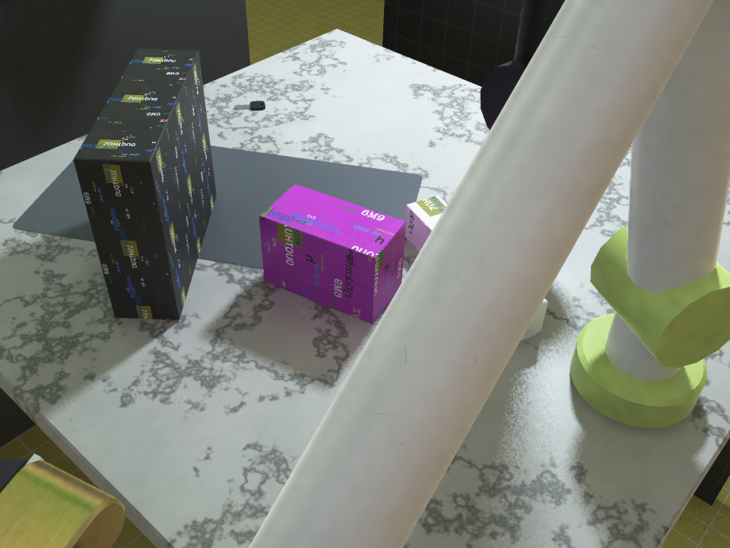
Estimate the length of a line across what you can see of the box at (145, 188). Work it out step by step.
Physical size ~ 23.8 cm
Opposite edges: (130, 62), (162, 319)
Size in pixels = sqrt((162 - 130)**2 + (319 - 62)**2) = 259 px
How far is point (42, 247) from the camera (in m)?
0.76
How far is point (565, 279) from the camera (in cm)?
74.8
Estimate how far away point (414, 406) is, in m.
0.32
